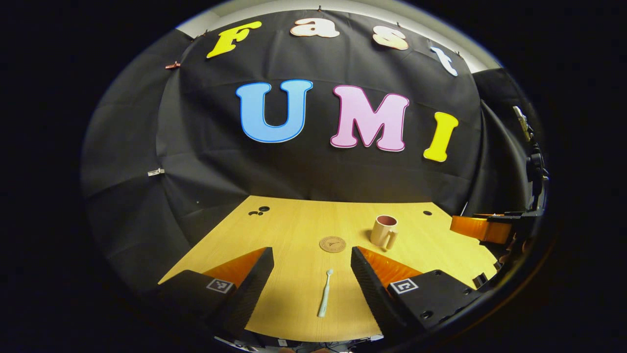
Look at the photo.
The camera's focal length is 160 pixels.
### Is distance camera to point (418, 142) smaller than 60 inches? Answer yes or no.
yes

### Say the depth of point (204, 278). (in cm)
Depth: 7 centimeters.

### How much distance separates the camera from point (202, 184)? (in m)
Its depth is about 0.65 meters.

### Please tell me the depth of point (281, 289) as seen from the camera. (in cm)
29 centimeters from the camera.

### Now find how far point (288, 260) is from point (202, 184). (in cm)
Roughly 60 centimeters in a straight line.

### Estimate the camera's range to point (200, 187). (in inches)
Roughly 25 inches.

